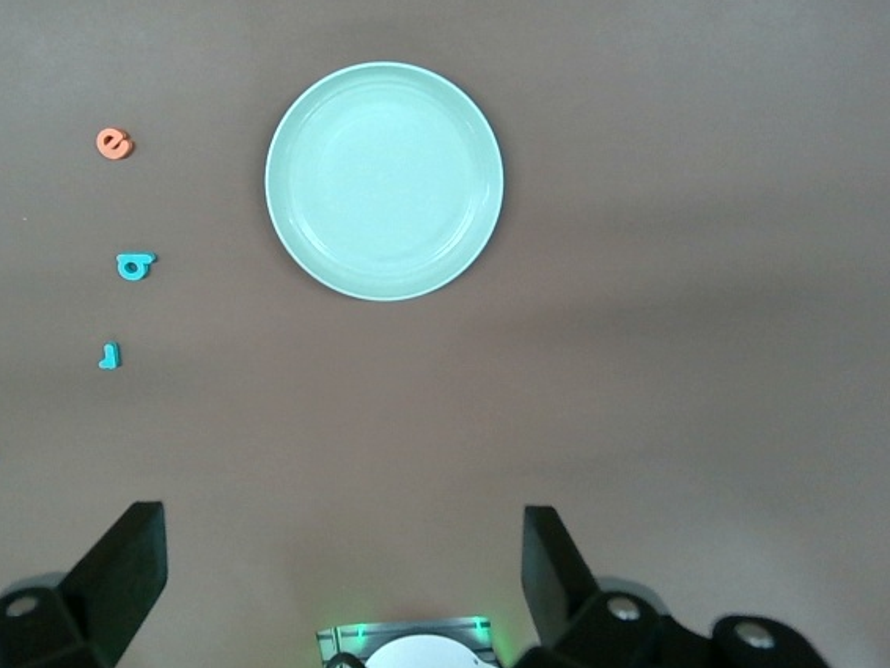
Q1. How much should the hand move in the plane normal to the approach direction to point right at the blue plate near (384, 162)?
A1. right by 0.9 centimeters / up by 13.3 centimeters

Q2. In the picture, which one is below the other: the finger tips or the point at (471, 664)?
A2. the point at (471, 664)

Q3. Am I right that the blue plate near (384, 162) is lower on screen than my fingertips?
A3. no

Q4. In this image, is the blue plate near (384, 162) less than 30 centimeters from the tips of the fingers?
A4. no

